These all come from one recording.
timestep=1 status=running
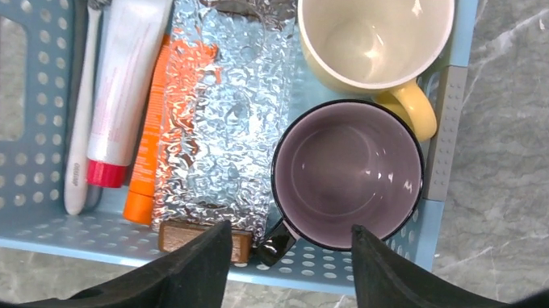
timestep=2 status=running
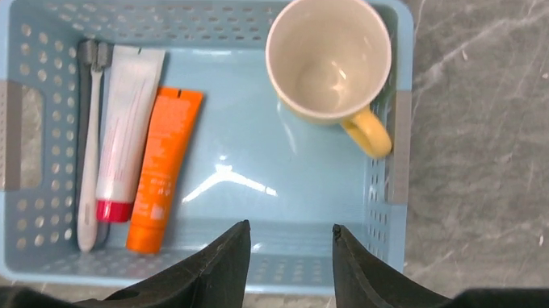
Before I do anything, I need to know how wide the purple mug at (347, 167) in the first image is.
Approx. 0.09 m
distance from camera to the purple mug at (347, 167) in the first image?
Approx. 0.25 m
